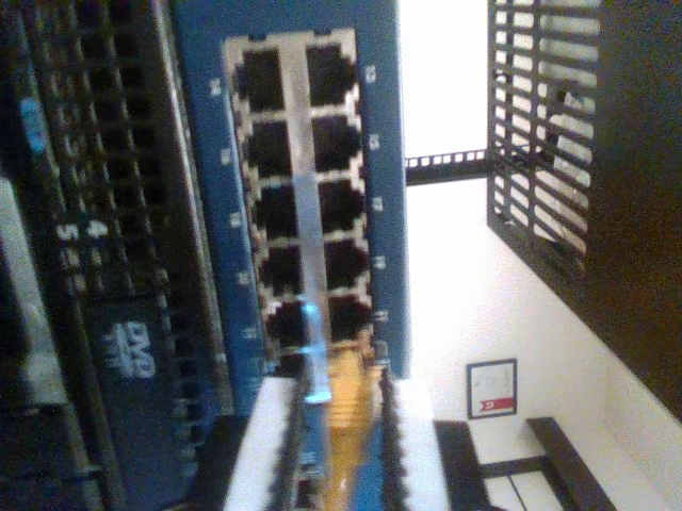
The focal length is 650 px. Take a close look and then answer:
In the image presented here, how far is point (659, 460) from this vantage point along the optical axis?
4183mm

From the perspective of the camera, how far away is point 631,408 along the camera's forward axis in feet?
14.76

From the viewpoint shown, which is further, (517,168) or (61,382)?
(517,168)

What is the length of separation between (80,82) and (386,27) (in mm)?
59

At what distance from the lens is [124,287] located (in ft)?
0.43

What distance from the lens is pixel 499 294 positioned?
176.13 inches

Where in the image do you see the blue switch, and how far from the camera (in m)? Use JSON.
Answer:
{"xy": [304, 202], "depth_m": 0.142}

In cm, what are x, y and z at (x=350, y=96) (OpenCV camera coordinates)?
(0.0, -3.2, 13.4)

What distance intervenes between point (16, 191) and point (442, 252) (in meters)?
4.25

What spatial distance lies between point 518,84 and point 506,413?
492.5 cm

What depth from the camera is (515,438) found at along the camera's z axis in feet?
16.71

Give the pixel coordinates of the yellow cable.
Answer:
[346,426]

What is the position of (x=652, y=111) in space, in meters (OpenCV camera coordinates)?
(0.146, -0.068, 0.314)

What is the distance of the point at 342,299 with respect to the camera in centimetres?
15.3

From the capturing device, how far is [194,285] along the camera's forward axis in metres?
0.14

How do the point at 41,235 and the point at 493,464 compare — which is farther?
the point at 493,464

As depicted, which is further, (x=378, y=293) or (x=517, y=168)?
(x=517, y=168)

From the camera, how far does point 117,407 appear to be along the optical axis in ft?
0.47

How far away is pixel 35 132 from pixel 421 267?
427.0cm
